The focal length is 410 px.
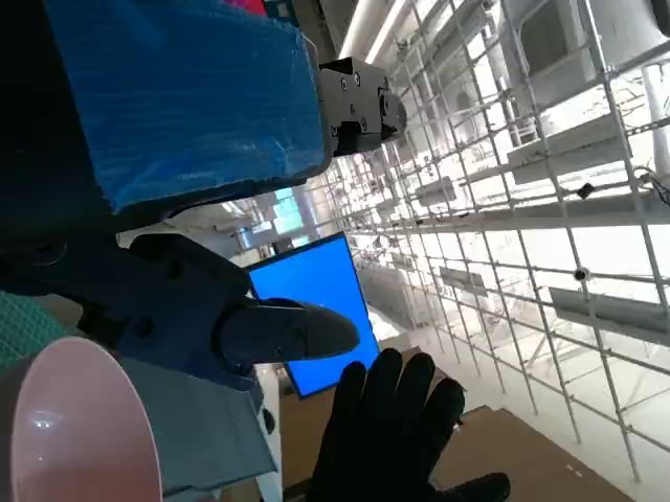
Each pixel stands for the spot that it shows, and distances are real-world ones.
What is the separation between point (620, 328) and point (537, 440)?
3.851 feet

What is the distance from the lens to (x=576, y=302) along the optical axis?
333.5 cm

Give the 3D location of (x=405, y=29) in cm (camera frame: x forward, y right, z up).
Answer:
(439.1, 77.4, 241.3)

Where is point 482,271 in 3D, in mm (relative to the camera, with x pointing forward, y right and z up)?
(4503, 1629, -196)

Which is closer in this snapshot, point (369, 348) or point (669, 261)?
point (369, 348)

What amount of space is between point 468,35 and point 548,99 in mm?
1018

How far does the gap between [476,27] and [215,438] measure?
354.7 centimetres

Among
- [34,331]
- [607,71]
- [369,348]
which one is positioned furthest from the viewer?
[607,71]

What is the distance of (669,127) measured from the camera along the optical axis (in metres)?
2.22

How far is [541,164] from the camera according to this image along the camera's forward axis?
123.47 inches

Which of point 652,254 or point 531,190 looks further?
point 531,190

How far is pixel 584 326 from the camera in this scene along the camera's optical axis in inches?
133.38

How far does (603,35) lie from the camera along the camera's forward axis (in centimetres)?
235.1

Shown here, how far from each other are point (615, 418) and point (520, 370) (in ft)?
3.42

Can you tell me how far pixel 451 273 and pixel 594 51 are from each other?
298.1 cm

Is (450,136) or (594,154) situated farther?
(450,136)

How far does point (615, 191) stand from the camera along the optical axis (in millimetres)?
2643

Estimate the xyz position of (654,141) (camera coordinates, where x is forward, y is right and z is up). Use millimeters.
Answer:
(2306, 1821, 636)

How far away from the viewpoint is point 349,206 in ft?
20.01

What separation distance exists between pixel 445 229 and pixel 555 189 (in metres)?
1.81

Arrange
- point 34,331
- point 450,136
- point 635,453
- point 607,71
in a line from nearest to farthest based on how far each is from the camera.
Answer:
point 34,331, point 607,71, point 635,453, point 450,136

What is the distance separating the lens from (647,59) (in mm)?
2177

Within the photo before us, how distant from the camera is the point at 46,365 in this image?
0.30 metres
